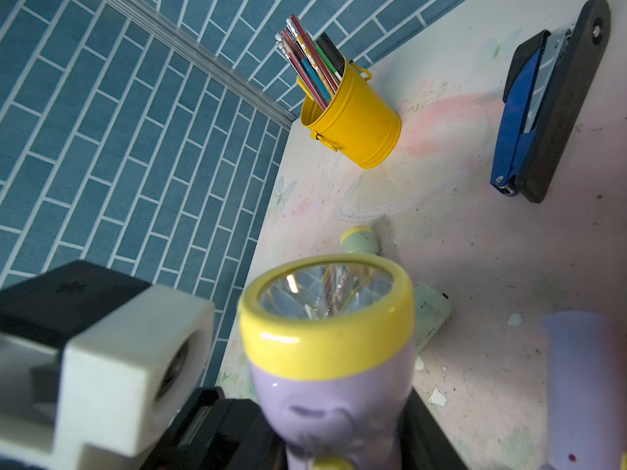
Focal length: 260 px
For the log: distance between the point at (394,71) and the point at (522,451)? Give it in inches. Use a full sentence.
The estimated distance from the point at (522,451) to the point at (394,71) is 19.4 inches.
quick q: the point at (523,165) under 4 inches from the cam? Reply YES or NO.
NO
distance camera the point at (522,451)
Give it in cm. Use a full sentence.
Seen from the camera, the point at (522,451) lies at a depth of 17.3 centimeters.
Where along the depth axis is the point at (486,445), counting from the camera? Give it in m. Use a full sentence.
The camera is separated from the point at (486,445) by 0.190 meters.
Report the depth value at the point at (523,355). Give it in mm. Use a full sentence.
From where the picture was taken, the point at (523,355) is about 190 millimeters away.
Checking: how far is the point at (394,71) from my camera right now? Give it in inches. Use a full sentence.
The distance between the lens and the point at (394,71) is 17.7 inches.
